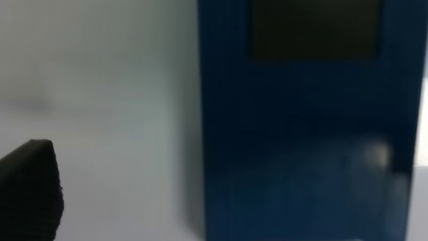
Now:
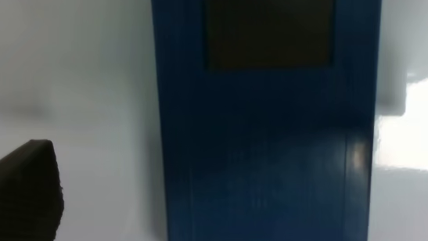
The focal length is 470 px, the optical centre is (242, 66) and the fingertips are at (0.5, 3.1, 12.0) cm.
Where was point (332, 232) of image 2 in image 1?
[371, 228]
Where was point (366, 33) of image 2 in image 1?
[418, 23]
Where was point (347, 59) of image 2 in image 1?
[396, 50]
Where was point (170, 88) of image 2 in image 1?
[214, 78]
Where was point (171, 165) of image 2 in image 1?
[213, 156]
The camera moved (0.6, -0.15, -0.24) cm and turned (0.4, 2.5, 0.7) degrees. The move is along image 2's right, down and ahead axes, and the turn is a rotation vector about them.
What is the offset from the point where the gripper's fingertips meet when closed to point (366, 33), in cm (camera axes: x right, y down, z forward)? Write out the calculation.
In image 1: (418, 23)
Lens distortion: small
Without the rotation = (418, 23) rotated by (-0.4, -2.5, -0.7) degrees = (394, 25)
Disparity in x = 394 - 366 = 28 px
Pixels from centre = 394 - 242 = 152 px
Depth = (focal length × move right - pixels from centre × move ahead) / disparity = (470 × 0.6 - 152 × (-0.24)) / 28 = (282 - (-36.48)) / 28 = 318.48 / 28 = 11.4 cm
Right of the camera = (x - centre x) × depth / focal length = (366 - 242) × 11.4 / 470 = 3.0 cm
Down from the camera = (y - centre y) × depth / focal length = (33 - 66) × 11.4 / 470 = -0.8 cm
From the fingertips = (right, down, depth) - fingertips = (3.0, -0.8, 11.4) - (0.5, 3.1, 12.0) = (2.5, -3.9, -0.6) cm
If I closed now, would that point be between the fingertips? no
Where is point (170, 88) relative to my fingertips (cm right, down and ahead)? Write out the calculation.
In image 1: (214, 78)
Lens distortion: small
Without the rotation = (214, 78) rotated by (-0.4, -2.5, -0.7) degrees = (194, 82)
Disparity in x = 194 - 170 = 24 px
Pixels from centre = 194 - 242 = -48 px
Depth = (focal length × move right - pixels from centre × move ahead) / disparity = (470 × 0.6 - (-48) × (-0.24)) / 24 = (282 - 11.52) / 24 = 270.48 / 24 = 11.3 cm
Right of the camera = (x - centre x) × depth / focal length = (170 - 242) × 11.3 / 470 = -1.7 cm
Down from the camera = (y - centre y) × depth / focal length = (88 - 66) × 11.3 / 470 = 0.5 cm
From the fingertips = (right, down, depth) - fingertips = (-1.7, 0.5, 11.3) - (0.5, 3.1, 12.0) = (-2.2, -2.6, -0.7) cm
If I closed now, would that point be between the fingertips? no
